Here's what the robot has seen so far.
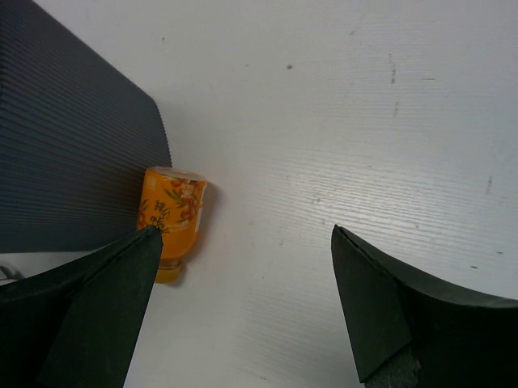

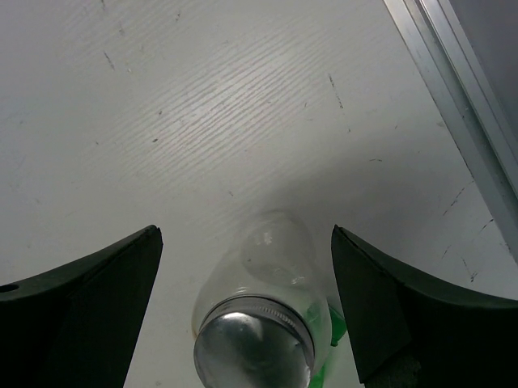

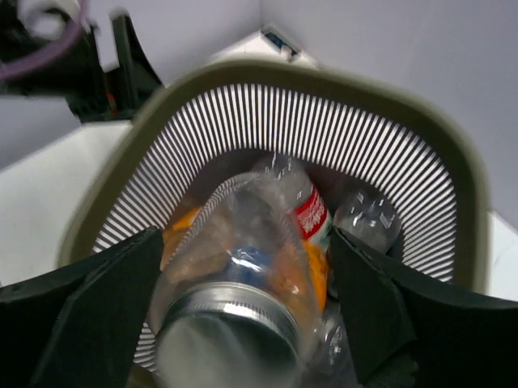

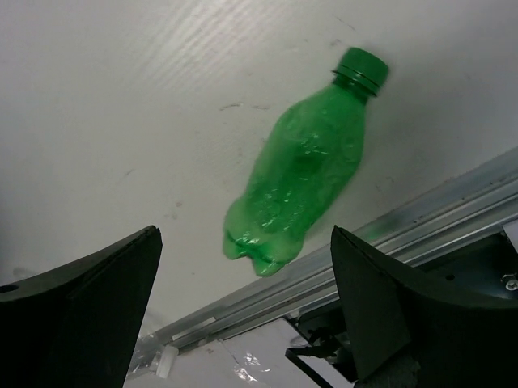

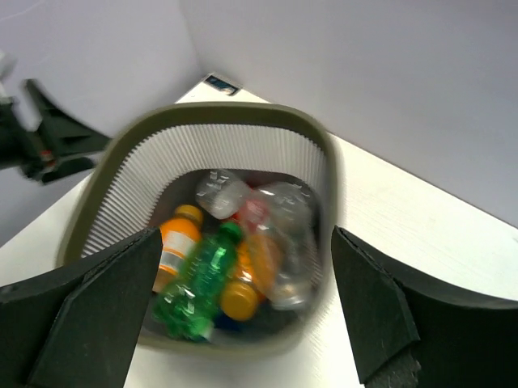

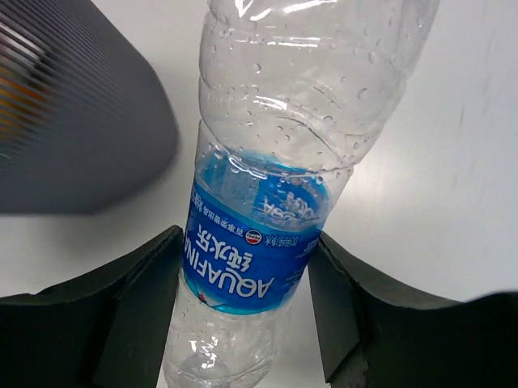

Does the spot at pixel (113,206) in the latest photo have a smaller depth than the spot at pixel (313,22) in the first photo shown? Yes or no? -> no
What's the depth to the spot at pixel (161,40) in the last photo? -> 17.7 inches
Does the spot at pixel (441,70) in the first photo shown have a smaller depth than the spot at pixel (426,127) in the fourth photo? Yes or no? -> no
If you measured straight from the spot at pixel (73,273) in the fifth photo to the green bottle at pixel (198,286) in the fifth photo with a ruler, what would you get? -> 10.6 inches
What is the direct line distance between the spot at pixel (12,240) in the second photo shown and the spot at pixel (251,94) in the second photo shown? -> 10.2 inches
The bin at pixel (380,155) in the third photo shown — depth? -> 11.0 inches
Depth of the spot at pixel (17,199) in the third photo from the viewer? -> 21.8 inches
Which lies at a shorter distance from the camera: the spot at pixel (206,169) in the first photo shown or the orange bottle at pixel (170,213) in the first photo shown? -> the orange bottle at pixel (170,213) in the first photo shown
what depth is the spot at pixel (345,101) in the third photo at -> 10.2 inches
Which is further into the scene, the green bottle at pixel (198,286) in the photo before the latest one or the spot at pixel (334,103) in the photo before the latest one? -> the spot at pixel (334,103) in the photo before the latest one
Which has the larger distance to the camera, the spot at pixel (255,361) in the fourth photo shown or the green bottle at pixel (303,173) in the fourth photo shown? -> the spot at pixel (255,361) in the fourth photo shown
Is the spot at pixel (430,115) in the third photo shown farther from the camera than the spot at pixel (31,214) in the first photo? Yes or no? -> no
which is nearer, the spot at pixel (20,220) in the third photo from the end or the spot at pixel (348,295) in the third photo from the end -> the spot at pixel (348,295) in the third photo from the end
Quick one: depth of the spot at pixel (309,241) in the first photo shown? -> 12.2 inches
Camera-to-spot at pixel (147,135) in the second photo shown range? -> 9.9 inches
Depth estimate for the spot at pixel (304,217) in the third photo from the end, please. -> 8.1 inches
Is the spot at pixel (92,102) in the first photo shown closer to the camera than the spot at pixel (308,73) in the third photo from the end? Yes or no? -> no
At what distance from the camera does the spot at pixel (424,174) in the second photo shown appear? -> 9.0 inches
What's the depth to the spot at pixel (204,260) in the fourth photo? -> 12.3 inches
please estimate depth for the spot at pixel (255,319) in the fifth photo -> 14.6 inches
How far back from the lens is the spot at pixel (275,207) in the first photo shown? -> 13.0 inches
